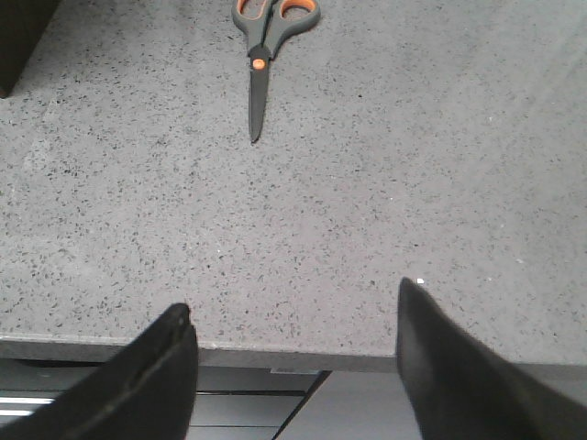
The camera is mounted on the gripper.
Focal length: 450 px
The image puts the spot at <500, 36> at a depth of 45.8 cm.
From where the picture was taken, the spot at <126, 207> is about 29.0 cm away.
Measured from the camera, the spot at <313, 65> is 39.3 cm away.
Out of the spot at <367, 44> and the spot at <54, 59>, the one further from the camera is the spot at <367, 44>.
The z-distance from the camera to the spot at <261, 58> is 37.9 cm.
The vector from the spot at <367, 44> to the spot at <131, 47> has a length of 20.8 cm.
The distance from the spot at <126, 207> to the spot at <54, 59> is 15.2 cm.
